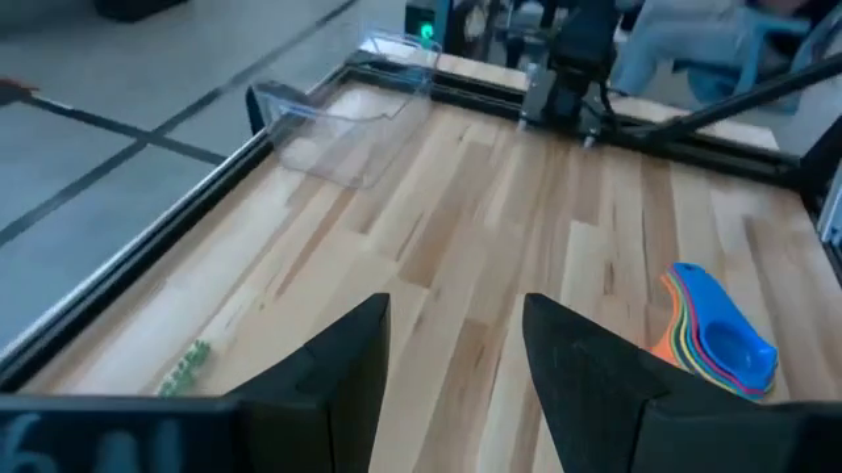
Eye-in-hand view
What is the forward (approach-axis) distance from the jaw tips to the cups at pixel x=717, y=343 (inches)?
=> 8.0 inches
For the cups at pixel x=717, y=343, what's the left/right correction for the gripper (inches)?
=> right: 9.1 inches
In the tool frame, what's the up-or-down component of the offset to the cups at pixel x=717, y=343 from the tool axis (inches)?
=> down: 5.7 inches
